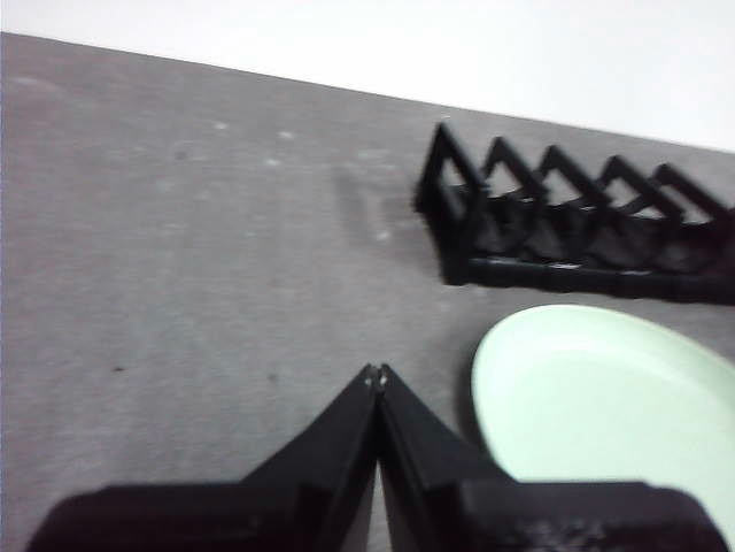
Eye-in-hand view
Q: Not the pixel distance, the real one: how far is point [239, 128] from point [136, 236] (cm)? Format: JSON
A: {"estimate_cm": 21.7}
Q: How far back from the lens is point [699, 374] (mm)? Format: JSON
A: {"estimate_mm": 329}
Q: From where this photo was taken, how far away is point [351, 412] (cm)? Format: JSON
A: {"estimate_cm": 10.3}
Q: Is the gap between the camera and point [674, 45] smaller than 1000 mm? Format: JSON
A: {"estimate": true}
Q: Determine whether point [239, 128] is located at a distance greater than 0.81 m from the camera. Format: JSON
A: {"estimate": false}
